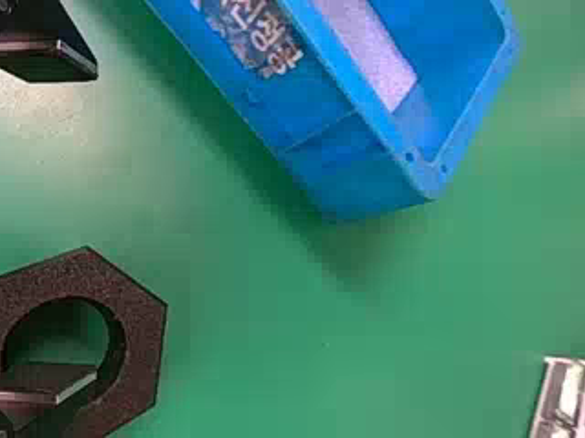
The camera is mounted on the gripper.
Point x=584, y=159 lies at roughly 665mm from the camera.
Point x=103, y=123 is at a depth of 247mm.
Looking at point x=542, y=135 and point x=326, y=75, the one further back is point x=542, y=135.
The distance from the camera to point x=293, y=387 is 289mm.
